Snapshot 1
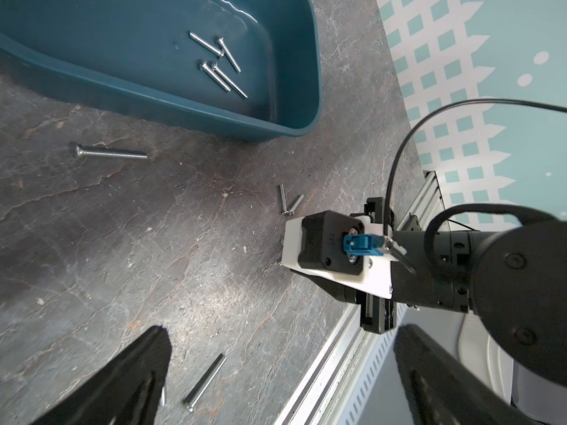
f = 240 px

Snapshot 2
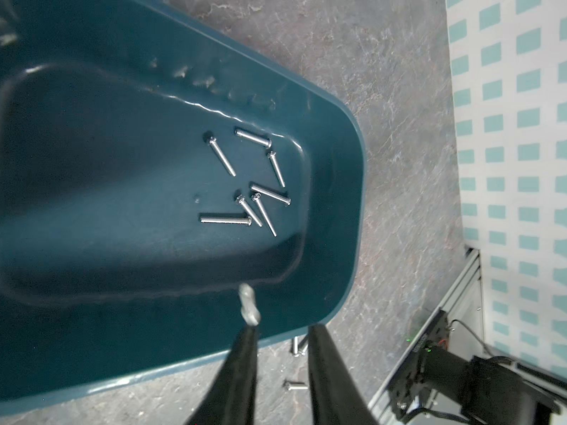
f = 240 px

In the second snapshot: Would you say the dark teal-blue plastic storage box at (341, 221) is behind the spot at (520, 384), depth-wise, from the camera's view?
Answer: No
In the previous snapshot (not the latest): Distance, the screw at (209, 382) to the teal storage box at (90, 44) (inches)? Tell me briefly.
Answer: 10.1 inches or so.
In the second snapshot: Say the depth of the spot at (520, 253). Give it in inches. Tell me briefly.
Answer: I'd estimate 20.6 inches.
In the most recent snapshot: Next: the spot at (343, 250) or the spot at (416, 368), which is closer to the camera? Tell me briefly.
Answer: The spot at (343, 250) is the nearer one.
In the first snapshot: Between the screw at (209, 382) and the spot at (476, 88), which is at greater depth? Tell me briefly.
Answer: The spot at (476, 88) is further.
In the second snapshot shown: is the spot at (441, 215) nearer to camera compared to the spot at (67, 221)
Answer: No
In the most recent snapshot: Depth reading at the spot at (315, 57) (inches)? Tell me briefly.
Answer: The camera is 9.6 inches from the spot at (315, 57).
